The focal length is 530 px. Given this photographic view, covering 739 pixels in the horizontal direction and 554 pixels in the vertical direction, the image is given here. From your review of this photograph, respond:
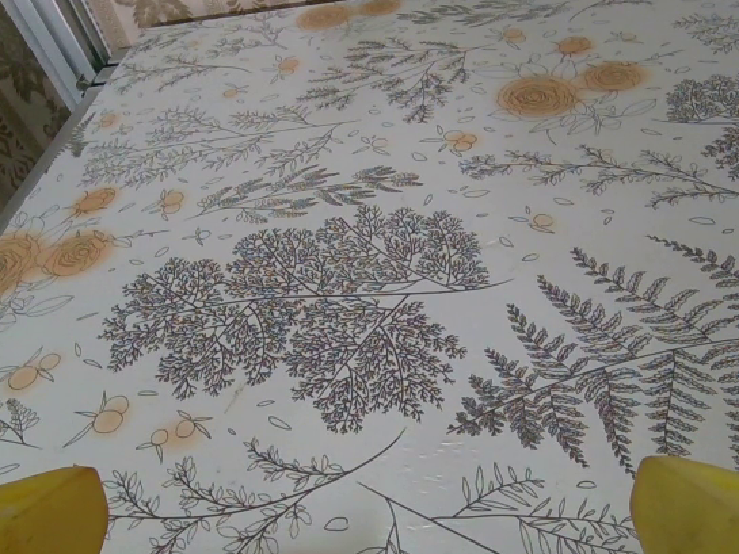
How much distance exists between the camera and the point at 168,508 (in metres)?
0.16

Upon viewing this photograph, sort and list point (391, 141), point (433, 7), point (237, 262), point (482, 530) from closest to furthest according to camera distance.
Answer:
point (482, 530)
point (237, 262)
point (391, 141)
point (433, 7)

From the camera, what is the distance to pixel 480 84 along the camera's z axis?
0.29 metres

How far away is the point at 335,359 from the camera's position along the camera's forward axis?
187 mm

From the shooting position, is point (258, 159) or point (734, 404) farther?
point (258, 159)

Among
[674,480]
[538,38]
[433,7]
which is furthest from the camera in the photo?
[433,7]

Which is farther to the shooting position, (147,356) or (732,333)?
(147,356)

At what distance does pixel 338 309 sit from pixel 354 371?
0.03 metres

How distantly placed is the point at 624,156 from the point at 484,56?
116 mm

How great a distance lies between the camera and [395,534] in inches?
5.73

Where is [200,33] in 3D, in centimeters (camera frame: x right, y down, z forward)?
(-12.7, -18.2, 39.6)

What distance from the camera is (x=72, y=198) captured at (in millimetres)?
278

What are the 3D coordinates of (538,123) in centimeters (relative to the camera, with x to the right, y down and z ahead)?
(8.3, -7.5, 26.3)

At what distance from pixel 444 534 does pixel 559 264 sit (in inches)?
4.27

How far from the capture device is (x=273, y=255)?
0.23m

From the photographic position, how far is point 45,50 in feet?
1.34

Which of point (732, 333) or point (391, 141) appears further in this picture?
point (391, 141)

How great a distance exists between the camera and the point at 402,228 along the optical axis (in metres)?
0.23

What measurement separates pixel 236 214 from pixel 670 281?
18.3 centimetres

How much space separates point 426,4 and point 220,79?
151 mm

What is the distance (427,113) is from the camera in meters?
0.28

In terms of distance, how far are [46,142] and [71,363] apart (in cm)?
28.6

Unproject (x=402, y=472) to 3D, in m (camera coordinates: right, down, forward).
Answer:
(0.010, 0.059, 0.157)
